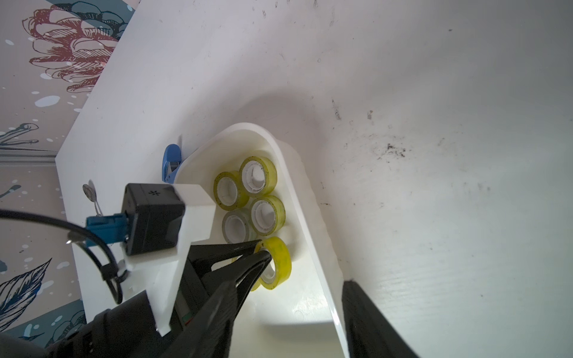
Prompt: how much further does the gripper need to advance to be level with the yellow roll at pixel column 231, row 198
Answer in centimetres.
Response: 16.7 centimetres

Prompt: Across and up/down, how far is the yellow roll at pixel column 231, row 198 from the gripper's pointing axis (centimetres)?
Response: left: 7.5 centimetres / down: 5.7 centimetres

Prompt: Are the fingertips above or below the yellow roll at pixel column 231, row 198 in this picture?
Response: below

